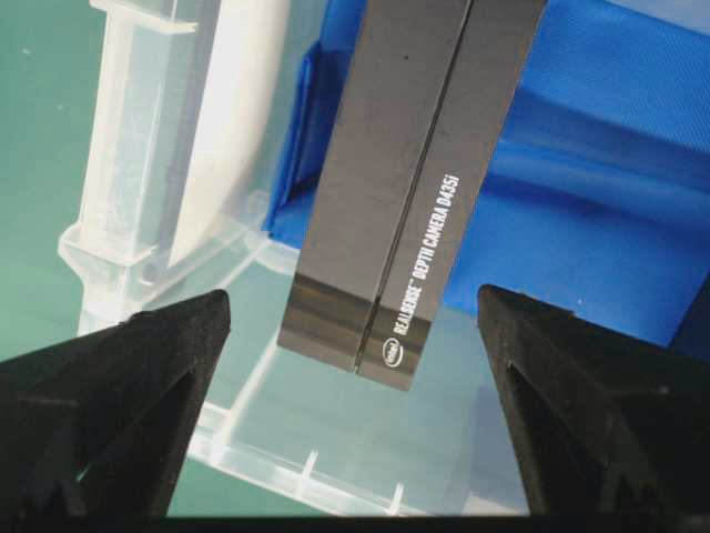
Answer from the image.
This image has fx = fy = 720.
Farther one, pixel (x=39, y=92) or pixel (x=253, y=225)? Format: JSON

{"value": "pixel (x=39, y=92)"}

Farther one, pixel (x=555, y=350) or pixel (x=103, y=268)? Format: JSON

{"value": "pixel (x=103, y=268)"}

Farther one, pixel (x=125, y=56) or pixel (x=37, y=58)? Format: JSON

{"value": "pixel (x=37, y=58)"}

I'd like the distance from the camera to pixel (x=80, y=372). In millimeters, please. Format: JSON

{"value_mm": 102}

